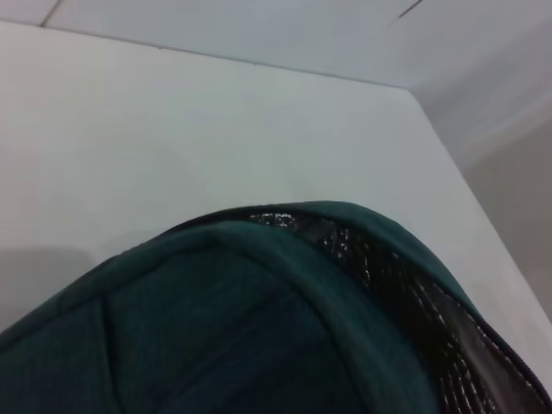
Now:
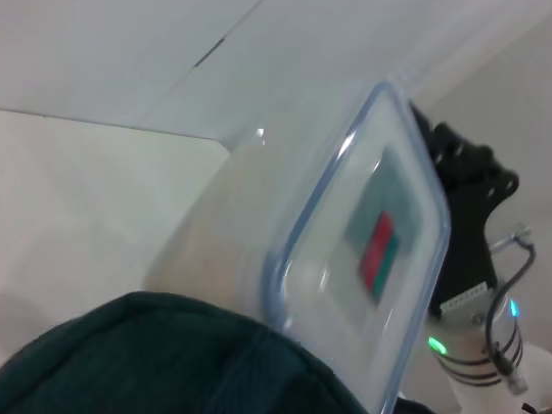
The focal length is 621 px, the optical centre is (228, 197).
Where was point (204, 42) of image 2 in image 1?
out of view
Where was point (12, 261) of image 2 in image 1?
[226, 194]
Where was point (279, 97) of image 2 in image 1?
[480, 47]
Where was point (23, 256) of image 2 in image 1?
[234, 190]
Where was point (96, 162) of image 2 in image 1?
[295, 108]
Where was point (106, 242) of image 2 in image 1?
[300, 184]
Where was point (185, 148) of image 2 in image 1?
[375, 96]
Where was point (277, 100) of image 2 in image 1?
[477, 51]
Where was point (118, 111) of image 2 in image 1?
[318, 60]
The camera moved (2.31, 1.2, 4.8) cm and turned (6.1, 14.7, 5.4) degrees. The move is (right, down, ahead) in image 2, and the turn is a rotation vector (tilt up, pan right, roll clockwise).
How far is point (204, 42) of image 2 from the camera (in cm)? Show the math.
In image 1: out of view, so can't triangulate
Estimated depth ≈ 60.5 cm
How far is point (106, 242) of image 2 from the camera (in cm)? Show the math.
In image 1: (300, 184)
Lens distortion: small
Corrected for the turn = (300, 184) rotated by (-6.1, -14.7, -5.4) degrees = (141, 251)
Parallax in x = 141 − 106 = 35 px
Pixels from centre = 141 − 228 = -87 px
Depth = (focal length × move right − pixels from centre × move ahead) ÷ parallax = (621 × 2.31 − (-87) × 4.8) ÷ 35 = (1434.51 − (-417.6)) ÷ 35 = 1852.11 ÷ 35 = 52.9 cm
